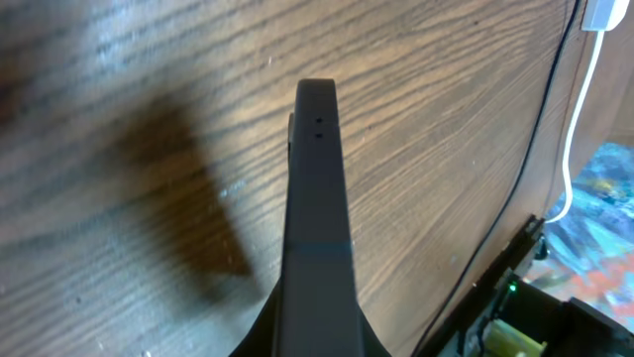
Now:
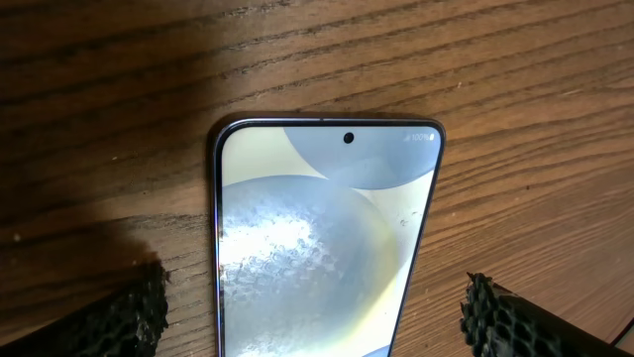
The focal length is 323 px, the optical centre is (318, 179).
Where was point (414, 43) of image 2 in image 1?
[210, 37]
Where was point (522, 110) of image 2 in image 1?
[339, 67]
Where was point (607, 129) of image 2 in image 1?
[424, 64]
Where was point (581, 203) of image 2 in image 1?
[424, 128]
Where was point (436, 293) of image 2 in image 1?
hidden
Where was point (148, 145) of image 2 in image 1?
out of view
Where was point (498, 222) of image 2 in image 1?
[354, 162]
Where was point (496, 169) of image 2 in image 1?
hidden
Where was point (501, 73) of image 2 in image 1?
[307, 42]
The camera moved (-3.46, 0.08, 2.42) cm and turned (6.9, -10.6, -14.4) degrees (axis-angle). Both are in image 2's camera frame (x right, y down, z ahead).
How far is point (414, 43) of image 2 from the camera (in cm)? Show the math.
Match in image 1: (210, 37)
Lens distortion: small
With the camera's turn undone = (210, 37) rotated by (-6.9, 10.6, 14.4) degrees = (307, 72)
Disparity in x = 307 - 414 = -107 px
Pixels from centre = 307 - 318 = -11 px
Depth = (focal length · move right - pixels from centre · move ahead) / disparity = (323 · (-3.46) - (-11) · 2.42) / (-107) = (-1117.58 - (-26.62)) / (-107) = -1090.96 / (-107) = 10.2 cm
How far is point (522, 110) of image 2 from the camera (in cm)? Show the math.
Match in image 1: (339, 67)
Lens distortion: small
With the camera's turn undone = (339, 67) rotated by (-6.9, 10.6, 14.4) degrees = (421, 122)
Disparity in x = 421 - 522 = -101 px
Pixels from centre = 421 - 318 = 103 px
Depth = (focal length · move right - pixels from centre · move ahead) / disparity = (323 · (-3.46) - 103 · 2.42) / (-101) = (-1117.58 - 249.26) / (-101) = -1366.84 / (-101) = 13.5 cm
